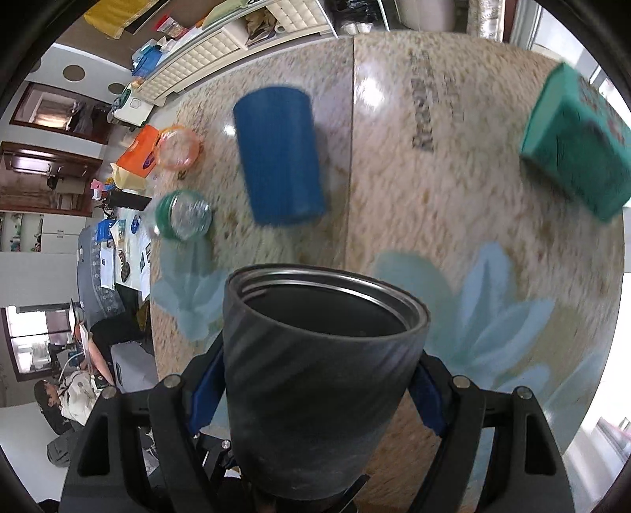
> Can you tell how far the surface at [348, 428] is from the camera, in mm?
70 millimetres
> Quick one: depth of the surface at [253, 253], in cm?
24 centimetres
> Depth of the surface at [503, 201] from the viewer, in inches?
6 inches
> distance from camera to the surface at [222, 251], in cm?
26 centimetres
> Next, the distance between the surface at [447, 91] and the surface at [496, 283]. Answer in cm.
18 centimetres
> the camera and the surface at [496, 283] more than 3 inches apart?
yes
